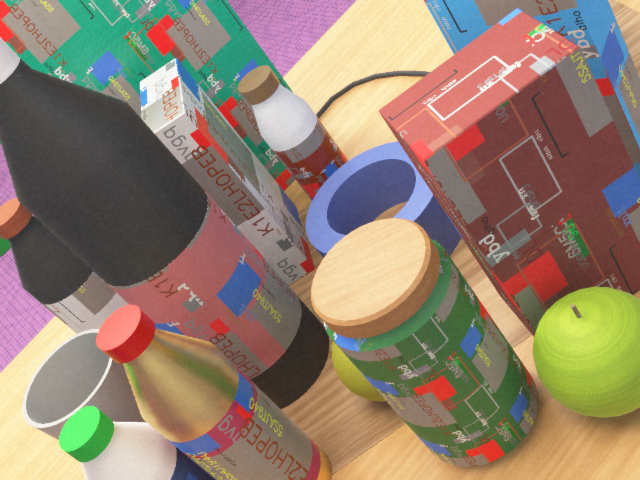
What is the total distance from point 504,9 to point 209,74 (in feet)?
1.005

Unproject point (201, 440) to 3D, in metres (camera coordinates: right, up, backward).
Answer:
(-0.067, -0.114, -0.509)

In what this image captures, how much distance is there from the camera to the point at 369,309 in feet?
1.455

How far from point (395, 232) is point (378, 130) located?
0.357 m

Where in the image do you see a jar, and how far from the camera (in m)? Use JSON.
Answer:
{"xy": [425, 341], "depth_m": 0.451}

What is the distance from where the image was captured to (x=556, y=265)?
1.695ft

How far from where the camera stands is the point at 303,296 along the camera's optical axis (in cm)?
71.6

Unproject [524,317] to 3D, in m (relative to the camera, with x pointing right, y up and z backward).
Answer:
(0.121, -0.046, -0.531)

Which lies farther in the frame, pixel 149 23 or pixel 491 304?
pixel 149 23

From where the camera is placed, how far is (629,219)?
0.515m

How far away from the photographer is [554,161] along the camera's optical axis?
1.565ft

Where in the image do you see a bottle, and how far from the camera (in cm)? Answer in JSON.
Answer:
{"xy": [292, 130], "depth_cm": 69.7}

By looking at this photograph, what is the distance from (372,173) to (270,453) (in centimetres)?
25.8

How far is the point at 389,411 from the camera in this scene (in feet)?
1.941

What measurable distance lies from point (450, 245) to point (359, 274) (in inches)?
8.10

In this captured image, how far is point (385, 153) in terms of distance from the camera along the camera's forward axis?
699mm

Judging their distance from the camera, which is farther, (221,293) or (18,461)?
(18,461)

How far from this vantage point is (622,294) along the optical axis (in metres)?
0.485

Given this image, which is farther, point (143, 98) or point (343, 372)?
point (143, 98)
